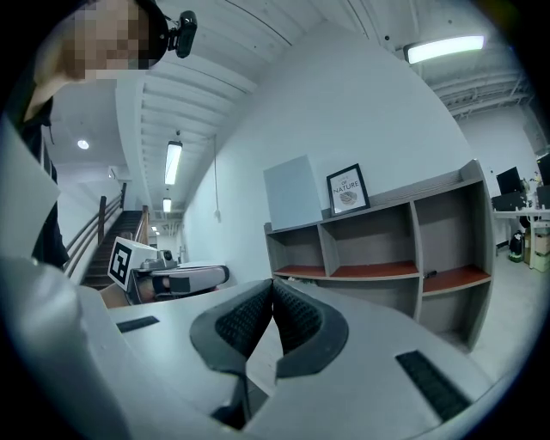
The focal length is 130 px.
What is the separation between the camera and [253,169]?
99.4 centimetres

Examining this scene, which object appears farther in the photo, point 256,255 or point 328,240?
point 256,255

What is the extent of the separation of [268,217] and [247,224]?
0.262 m

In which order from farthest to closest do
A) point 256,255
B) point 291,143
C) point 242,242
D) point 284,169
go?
point 242,242 → point 256,255 → point 291,143 → point 284,169

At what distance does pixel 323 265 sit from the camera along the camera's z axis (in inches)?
23.12

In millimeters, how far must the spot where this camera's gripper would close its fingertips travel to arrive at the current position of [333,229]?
499

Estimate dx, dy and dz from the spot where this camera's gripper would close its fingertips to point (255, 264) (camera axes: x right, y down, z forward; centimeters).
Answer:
(-15.0, 32.4, 89.1)

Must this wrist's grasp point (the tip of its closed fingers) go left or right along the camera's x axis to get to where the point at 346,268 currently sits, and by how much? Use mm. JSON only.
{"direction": "right", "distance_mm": 303}

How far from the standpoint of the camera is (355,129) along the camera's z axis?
0.461 metres

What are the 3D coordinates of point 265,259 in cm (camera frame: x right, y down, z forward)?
(-6.7, 30.3, 91.0)

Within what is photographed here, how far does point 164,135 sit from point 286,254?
2.295m

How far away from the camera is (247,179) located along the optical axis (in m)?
1.060

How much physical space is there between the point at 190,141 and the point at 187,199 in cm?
189.1

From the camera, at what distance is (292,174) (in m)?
0.596

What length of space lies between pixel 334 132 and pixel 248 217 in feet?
2.733

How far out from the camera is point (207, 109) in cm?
125.5

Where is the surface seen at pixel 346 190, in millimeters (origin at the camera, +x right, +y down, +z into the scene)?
(287, -108, 479)

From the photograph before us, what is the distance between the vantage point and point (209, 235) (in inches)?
70.49

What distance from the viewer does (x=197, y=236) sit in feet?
7.628

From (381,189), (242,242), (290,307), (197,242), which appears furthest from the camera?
(197,242)

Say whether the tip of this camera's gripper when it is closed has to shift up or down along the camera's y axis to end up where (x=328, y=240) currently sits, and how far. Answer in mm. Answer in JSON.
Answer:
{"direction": "down", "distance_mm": 39}

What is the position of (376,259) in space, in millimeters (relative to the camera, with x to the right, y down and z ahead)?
(400, 166, 423)

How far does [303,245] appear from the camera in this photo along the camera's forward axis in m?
0.670

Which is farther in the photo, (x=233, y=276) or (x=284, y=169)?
(x=233, y=276)

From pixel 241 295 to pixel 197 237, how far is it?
273.3 cm

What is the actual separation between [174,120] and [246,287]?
219.0cm
